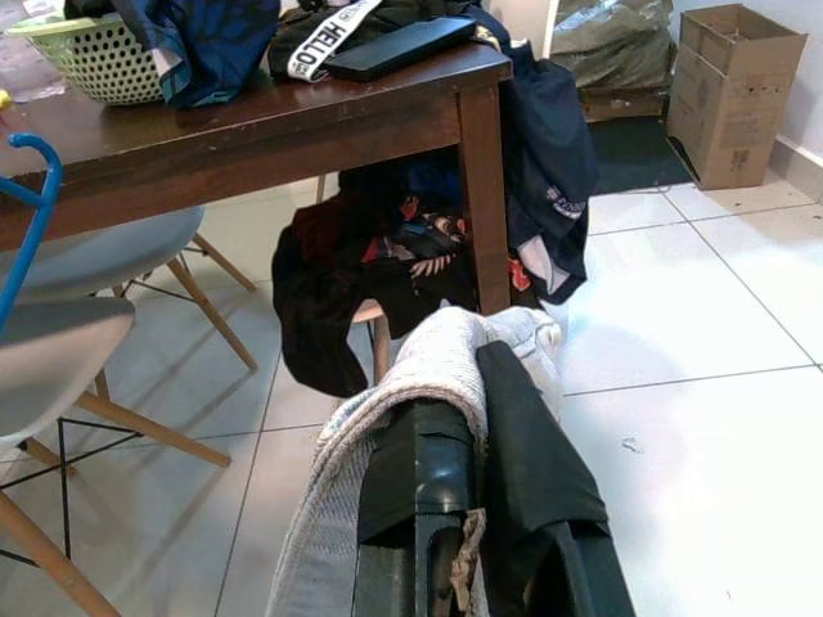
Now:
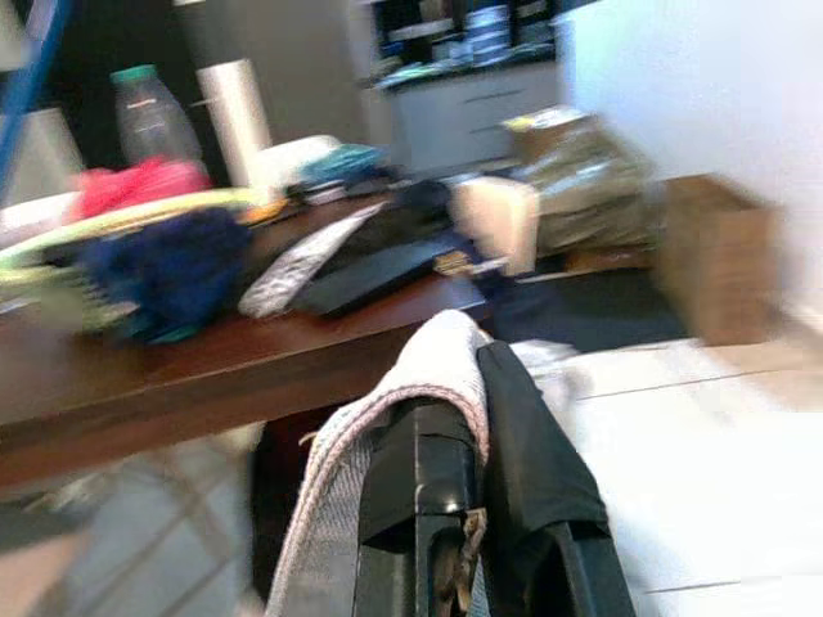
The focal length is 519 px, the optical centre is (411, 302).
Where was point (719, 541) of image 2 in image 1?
[698, 347]
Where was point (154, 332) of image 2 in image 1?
[193, 95]
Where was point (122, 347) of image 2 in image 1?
[160, 115]
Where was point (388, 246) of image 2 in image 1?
[414, 25]
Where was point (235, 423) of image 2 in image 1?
[278, 180]
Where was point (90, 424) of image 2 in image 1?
[145, 172]
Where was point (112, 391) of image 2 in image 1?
[162, 140]
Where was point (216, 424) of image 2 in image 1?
[263, 181]
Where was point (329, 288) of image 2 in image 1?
[361, 56]
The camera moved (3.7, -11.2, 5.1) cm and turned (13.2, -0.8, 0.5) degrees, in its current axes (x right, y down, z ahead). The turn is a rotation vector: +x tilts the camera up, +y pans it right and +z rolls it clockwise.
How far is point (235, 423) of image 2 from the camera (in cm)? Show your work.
Same point in image 1: (278, 180)
Lens distortion: small
With the camera's turn undone = (278, 180) rotated by (-13.2, 0.8, -0.5) degrees = (289, 303)
Shift in y = 303 - 423 = -120 px
Pixels from centre = 303 - 302 = 1 px
Depth = (focal length × move down - pixels from centre × move ahead) / shift = (519 × (-11.2) - 1 × 5.1) / (-120) = (-5812.8 - 5.1) / (-120) = -5817.9 / (-120) = 48.5 cm
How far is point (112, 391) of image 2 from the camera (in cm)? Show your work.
Same point in image 1: (162, 140)
Lens distortion: small
With the camera's turn undone = (162, 140) rotated by (-13.2, 0.8, -0.5) degrees = (180, 267)
Shift in y = 267 - 391 = -124 px
Pixels from centre = 267 - 302 = -35 px
Depth = (focal length × move down - pixels from centre × move ahead) / shift = (519 × (-11.2) - (-35) × 5.1) / (-124) = (-5812.8 - (-178.5)) / (-124) = -5634.3 / (-124) = 45.4 cm
